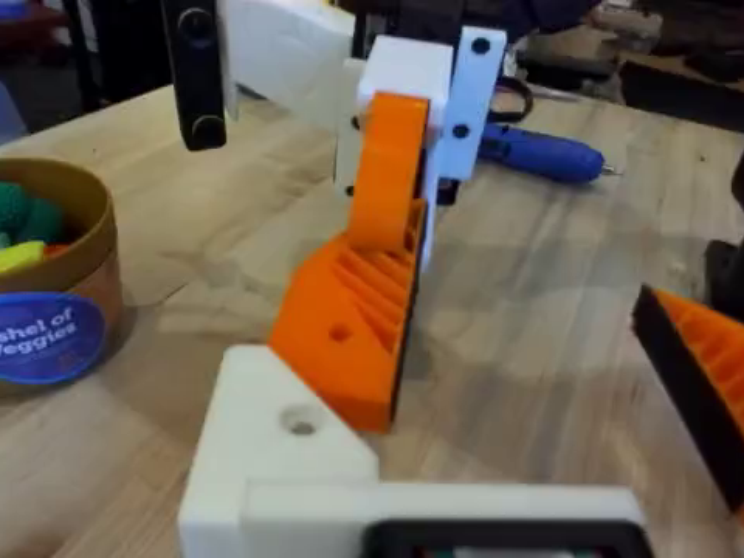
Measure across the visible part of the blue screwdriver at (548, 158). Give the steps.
Physical size ~ 4.3 cm
Edges: (545, 175), (553, 137)
Size in pixels = sqrt((553 - 545)**2 + (175 - 137)**2) = 39 px
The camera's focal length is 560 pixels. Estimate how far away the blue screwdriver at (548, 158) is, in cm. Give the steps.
Depth = focal length * physical size / size in pixels = 560 * 4.3 / 39 = 61.7 cm
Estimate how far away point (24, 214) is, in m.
0.351
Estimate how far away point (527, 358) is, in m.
0.411
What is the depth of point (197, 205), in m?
0.536
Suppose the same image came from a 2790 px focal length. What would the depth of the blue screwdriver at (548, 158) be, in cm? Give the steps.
Depth = focal length * physical size / size in pixels = 2790 * 4.3 / 39 = 307.6 cm
